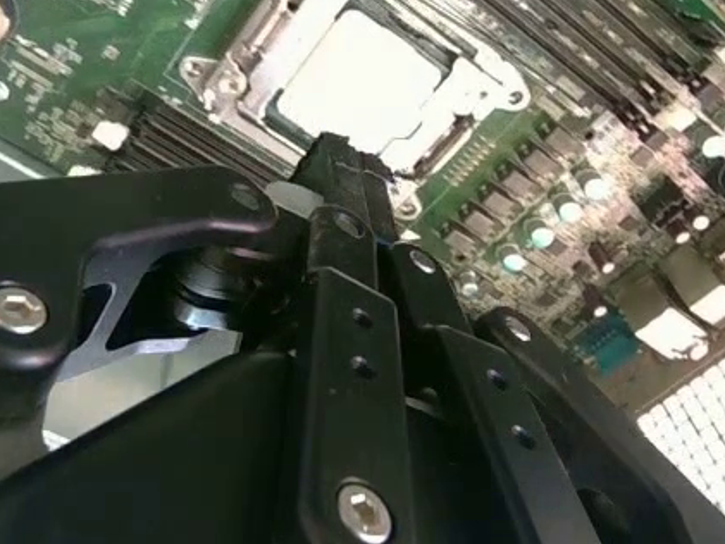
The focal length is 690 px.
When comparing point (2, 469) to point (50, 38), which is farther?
point (50, 38)

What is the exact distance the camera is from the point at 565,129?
0.792 feet

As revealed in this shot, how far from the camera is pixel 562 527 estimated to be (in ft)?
0.246

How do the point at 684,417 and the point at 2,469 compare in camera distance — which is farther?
the point at 684,417

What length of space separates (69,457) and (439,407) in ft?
0.164

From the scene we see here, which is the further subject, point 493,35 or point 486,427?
point 493,35

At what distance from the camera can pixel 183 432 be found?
70 mm

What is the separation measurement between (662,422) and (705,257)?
0.064m

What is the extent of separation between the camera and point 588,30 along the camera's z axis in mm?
220

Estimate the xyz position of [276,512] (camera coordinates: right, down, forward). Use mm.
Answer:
(-8, 23, 67)

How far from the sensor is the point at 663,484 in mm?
98

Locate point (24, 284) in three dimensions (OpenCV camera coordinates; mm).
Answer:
(-36, 1, 69)

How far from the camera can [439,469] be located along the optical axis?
84 mm

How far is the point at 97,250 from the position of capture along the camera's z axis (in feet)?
0.265

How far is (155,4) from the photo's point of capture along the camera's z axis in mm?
206

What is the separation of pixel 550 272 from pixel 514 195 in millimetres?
43

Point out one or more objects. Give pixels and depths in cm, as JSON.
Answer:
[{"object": "cpu cover", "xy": [264, 28], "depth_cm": 20.6}]

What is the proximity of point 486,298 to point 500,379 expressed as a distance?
0.194 metres
